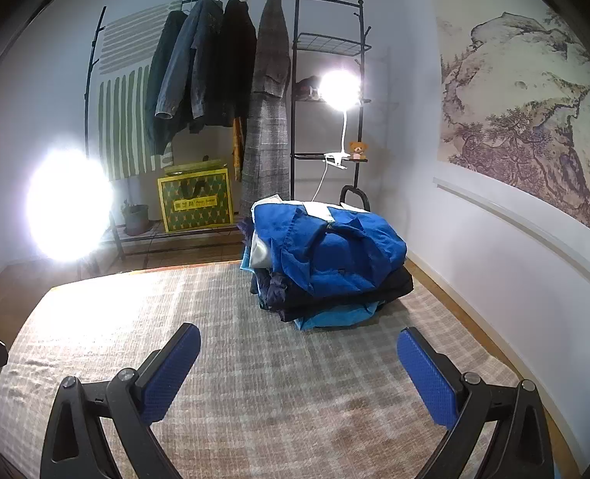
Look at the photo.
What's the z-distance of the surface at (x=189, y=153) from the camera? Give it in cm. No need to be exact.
109 centimeters.
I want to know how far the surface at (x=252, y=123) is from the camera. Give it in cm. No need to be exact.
80 centimeters.
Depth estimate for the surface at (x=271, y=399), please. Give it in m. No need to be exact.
0.28 meters.
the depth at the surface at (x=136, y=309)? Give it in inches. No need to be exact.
17 inches.
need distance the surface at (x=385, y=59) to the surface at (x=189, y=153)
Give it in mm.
1445 millimeters.
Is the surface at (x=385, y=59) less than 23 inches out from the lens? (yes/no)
No.
